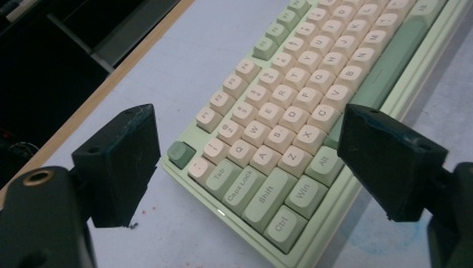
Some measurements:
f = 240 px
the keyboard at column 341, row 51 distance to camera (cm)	19.1
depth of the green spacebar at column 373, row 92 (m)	0.161
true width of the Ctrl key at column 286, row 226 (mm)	17
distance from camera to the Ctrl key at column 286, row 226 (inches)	5.5
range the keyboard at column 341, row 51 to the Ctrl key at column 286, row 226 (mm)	140
